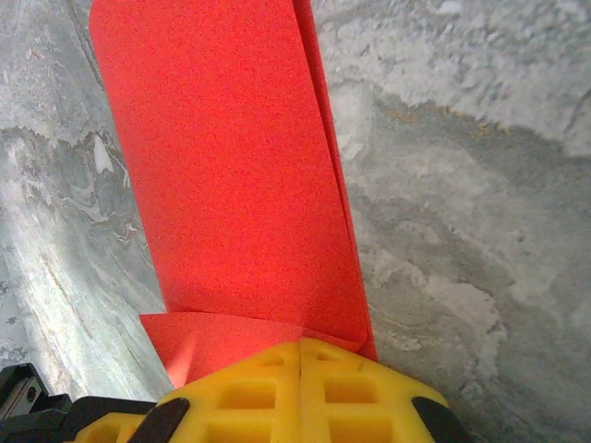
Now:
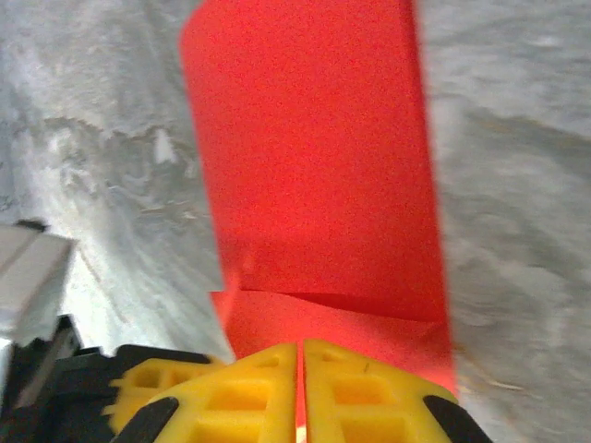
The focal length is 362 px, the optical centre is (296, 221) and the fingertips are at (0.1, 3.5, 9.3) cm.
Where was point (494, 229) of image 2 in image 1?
[415, 238]
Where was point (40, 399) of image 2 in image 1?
out of view
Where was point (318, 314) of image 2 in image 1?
[249, 334]
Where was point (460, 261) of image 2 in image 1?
[384, 276]
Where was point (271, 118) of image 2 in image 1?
[187, 120]
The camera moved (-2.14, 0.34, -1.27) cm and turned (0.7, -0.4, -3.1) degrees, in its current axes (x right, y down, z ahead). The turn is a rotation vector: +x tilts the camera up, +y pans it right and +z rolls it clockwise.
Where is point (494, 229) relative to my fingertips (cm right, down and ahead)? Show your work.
In image 1: (415, 238)
Lens distortion: small
With the camera's turn undone = (415, 238) rotated by (-0.7, 0.4, 3.1) degrees = (417, 249)
Shift in x = 417 - 494 = -77 px
Pixels from centre = 417 - 296 = 121 px
Depth = (focal length × move right - pixels from centre × move ahead) / shift = (362 × (-2.14) - 121 × (-1.27)) / (-77) = (-774.68 - (-153.67)) / (-77) = -621.01 / (-77) = 8.1 cm
Right of the camera = (x - centre x) × depth / focal length = (494 - 296) × 8.1 / 362 = 4.4 cm
Down from the camera = (y - centre y) × depth / focal length = (229 - 221) × 8.1 / 362 = 0.2 cm
From the fingertips = (right, down, depth) - fingertips = (4.4, 0.2, 8.1) - (0.1, 3.5, 9.3) = (4.3, -3.3, -1.2) cm
Between the fingers? no
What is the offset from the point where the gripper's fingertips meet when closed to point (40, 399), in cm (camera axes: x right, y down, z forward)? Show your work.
In image 1: out of view, so can't triangulate
Depth ≈ 12.2 cm
Right of the camera ≈ -8.8 cm
Down from the camera ≈ 6.1 cm
From the fingertips = (right, down, depth) - fingertips = (-8.8, 6.1, 12.2) - (0.1, 3.5, 9.3) = (-8.9, 2.6, 2.9) cm
Between the fingers? no
